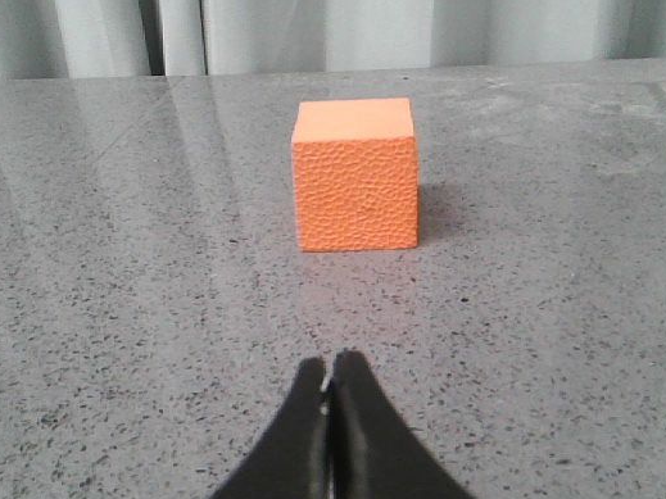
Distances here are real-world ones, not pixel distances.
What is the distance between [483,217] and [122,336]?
0.195m

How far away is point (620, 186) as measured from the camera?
37.1 centimetres

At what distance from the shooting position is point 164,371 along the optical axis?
0.808 feet

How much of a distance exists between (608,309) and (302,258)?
5.57 inches

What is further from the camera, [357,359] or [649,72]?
[649,72]

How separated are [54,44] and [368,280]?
0.545m

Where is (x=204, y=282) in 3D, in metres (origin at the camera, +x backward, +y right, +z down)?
(-0.302, -0.061, 0.016)

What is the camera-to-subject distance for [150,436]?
217mm

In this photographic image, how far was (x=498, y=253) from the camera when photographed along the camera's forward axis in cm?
31.2

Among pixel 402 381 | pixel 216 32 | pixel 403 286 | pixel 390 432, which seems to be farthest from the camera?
pixel 216 32

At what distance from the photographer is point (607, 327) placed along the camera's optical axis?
0.844ft

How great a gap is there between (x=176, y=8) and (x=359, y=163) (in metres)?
0.415

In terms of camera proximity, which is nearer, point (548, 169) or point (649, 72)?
point (548, 169)

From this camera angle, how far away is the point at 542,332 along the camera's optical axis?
0.256m

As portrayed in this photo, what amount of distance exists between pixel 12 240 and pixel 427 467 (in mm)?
331

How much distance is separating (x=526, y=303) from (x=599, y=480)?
0.092 meters

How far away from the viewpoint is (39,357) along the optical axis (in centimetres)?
25.7

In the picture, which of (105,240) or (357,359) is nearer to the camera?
(357,359)

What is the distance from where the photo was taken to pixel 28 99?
0.597m

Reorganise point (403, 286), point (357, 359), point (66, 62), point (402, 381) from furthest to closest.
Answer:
point (66, 62), point (403, 286), point (402, 381), point (357, 359)

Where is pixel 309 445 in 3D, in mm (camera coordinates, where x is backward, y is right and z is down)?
(-83, -3, 25)

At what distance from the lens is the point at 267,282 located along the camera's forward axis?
29.8 cm

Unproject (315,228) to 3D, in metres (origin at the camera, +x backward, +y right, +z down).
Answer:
(-0.314, -0.009, -0.010)
